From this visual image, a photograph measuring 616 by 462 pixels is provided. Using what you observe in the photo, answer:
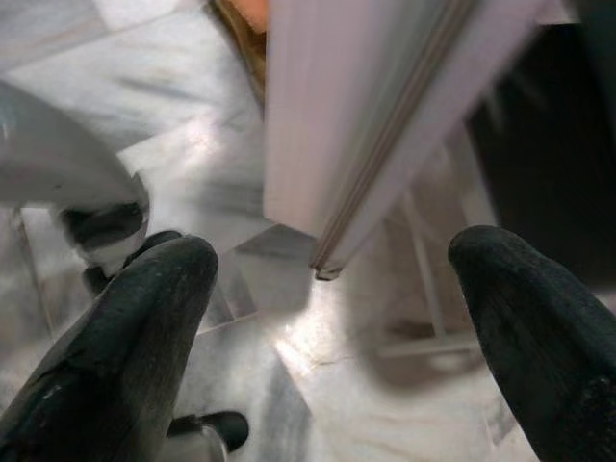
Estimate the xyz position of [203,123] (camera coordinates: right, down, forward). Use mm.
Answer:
(-223, -219, 818)

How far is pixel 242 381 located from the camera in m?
0.652

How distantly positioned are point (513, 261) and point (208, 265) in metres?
0.068

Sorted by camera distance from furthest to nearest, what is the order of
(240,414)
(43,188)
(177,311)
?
(240,414) > (43,188) > (177,311)

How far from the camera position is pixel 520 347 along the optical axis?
0.240 ft

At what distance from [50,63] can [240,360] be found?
30.75 inches

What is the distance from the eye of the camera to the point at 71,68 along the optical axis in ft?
2.795

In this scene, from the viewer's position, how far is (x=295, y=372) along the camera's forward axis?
66.3 centimetres

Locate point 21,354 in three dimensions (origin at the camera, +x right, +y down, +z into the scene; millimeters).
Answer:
(-490, 221, 651)

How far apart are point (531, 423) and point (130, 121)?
89.0cm

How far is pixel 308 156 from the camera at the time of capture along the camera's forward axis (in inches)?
11.87

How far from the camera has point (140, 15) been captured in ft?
2.966

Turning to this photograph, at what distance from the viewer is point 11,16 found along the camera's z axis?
0.891 m

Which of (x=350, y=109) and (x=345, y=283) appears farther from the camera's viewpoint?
(x=345, y=283)

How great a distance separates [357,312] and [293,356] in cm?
14.0

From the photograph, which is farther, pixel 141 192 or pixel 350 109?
pixel 141 192

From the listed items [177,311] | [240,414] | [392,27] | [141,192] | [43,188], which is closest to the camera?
[177,311]

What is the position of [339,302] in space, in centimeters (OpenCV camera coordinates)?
(5.8, 14.1, 70.6)

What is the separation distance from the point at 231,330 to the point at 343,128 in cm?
51.9

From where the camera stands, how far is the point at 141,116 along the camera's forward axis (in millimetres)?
817

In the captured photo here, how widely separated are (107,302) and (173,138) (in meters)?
0.803

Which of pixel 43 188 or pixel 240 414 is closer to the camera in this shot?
pixel 43 188

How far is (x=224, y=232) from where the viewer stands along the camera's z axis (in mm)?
736
